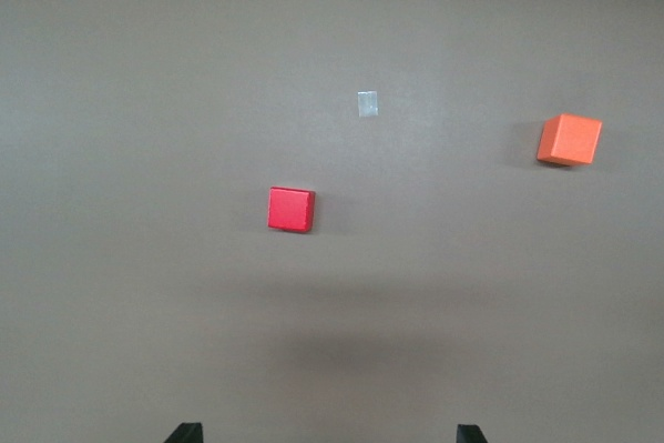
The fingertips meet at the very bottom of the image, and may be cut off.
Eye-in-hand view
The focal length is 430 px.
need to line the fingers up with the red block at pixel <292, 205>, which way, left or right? With the gripper as reference, the red block at pixel <292, 205> sits to the left.
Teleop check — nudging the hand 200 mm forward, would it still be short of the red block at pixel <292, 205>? yes
